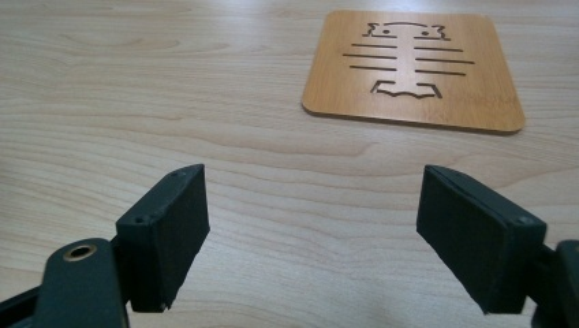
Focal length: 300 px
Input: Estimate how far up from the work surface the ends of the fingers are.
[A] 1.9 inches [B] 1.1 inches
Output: [A] 1.9 inches
